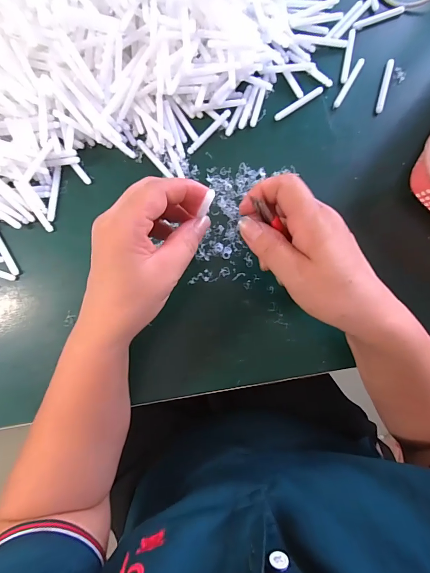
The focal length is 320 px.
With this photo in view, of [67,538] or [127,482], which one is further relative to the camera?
[127,482]

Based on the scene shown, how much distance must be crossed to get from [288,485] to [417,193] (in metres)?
0.295

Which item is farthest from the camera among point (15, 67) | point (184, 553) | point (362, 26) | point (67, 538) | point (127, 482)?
point (127, 482)

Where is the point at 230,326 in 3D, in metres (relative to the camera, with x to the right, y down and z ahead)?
(0.016, 0.041, 0.330)

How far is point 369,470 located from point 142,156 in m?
0.354

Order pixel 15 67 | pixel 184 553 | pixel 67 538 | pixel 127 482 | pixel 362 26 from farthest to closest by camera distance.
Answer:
1. pixel 127 482
2. pixel 362 26
3. pixel 15 67
4. pixel 67 538
5. pixel 184 553

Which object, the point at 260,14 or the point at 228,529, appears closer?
the point at 228,529

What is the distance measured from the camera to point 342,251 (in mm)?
223

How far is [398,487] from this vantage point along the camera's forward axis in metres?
0.229

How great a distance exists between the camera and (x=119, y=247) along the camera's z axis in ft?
0.695

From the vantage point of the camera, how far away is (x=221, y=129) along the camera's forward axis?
0.339 m

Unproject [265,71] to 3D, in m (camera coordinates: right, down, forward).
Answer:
(0.054, -0.227, 0.340)

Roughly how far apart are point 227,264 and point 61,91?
23.0 centimetres

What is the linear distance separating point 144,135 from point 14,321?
232 millimetres

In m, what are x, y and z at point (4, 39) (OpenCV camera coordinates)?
(-0.187, -0.220, 0.287)

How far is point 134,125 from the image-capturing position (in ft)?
1.096

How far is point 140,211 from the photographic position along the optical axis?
20.9 centimetres

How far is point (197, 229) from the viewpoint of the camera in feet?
0.818

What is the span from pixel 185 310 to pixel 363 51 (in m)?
0.335

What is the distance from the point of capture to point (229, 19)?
1.018 feet

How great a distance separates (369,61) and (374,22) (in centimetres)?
4.0

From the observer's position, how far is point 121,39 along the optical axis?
0.985ft

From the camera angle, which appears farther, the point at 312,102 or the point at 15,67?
the point at 312,102
